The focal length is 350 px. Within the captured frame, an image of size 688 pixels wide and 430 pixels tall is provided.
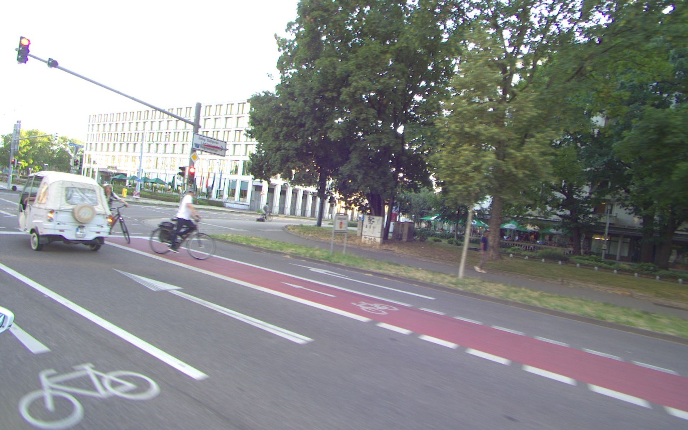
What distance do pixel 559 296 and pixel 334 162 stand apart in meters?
12.9

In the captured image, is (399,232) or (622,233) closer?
(399,232)

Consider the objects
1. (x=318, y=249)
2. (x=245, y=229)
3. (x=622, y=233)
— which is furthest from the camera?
(x=622, y=233)

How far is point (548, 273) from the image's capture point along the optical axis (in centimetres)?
1517

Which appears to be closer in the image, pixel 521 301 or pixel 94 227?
pixel 94 227

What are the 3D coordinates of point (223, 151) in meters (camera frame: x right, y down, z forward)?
(-6.61, -3.82, 19.14)

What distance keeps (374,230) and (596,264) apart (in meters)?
16.0

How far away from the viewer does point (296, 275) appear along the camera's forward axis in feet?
30.9

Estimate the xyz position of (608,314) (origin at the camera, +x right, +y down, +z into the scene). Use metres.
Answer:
(6.95, 2.28, 9.34)

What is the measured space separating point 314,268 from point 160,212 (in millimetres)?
22062

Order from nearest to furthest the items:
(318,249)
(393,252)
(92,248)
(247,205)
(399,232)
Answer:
(92,248)
(318,249)
(393,252)
(399,232)
(247,205)

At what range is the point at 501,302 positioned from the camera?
9.36m

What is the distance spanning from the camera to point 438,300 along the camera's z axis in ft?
28.5

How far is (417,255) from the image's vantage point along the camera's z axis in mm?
17152

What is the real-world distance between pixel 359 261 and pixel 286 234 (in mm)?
9558

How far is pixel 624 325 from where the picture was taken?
8.08m

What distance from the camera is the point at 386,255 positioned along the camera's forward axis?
55.7 feet

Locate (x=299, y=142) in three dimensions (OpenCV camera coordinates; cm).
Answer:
(-227, -385, 1725)

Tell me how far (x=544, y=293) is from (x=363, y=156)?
883 centimetres

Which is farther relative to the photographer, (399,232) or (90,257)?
(399,232)

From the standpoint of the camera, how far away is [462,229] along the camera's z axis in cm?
4662

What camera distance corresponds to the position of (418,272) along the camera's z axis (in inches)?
499

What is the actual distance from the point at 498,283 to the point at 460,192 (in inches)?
158
